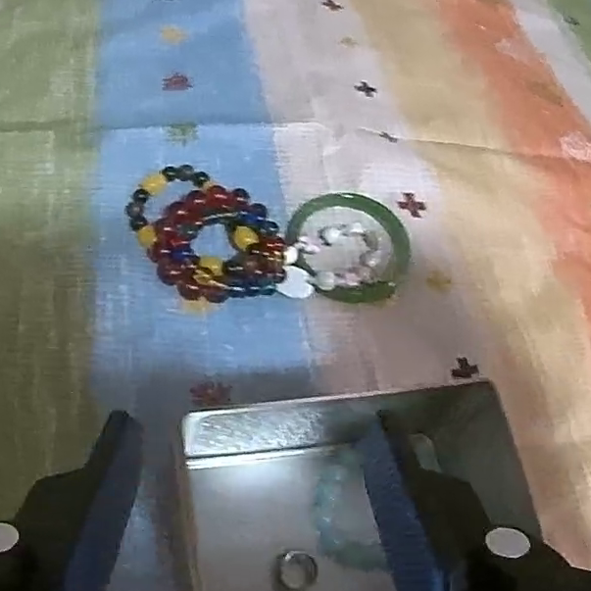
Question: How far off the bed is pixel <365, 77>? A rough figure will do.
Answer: 0cm

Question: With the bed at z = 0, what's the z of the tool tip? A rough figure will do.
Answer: 15cm

